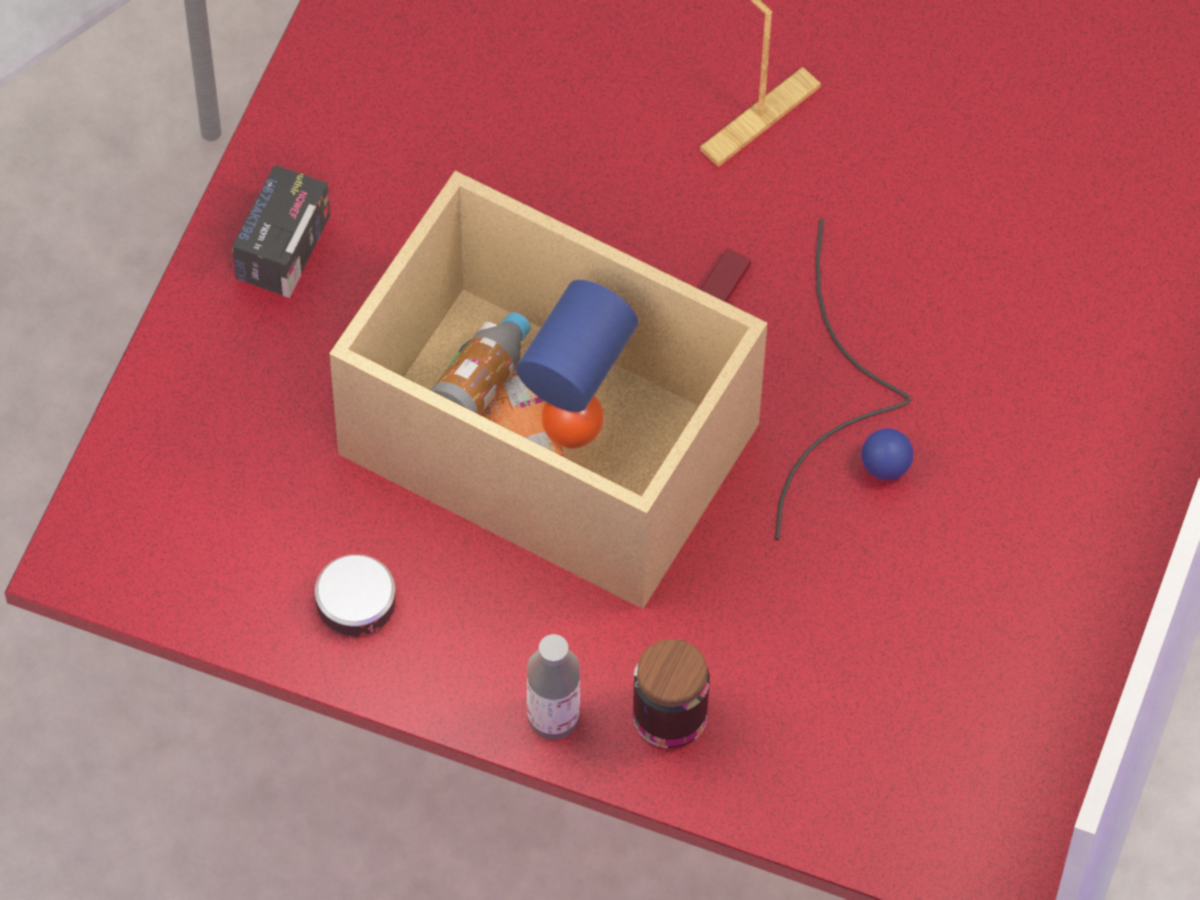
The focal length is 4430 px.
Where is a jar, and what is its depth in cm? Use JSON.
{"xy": [671, 693], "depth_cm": 456.3}
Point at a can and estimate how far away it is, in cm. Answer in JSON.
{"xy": [355, 595], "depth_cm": 470.2}
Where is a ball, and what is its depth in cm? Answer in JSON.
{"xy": [573, 425], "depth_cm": 469.1}
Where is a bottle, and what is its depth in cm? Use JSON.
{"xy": [553, 689], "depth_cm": 455.8}
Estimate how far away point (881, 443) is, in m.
4.77
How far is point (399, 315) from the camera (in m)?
4.75
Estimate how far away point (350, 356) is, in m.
4.63
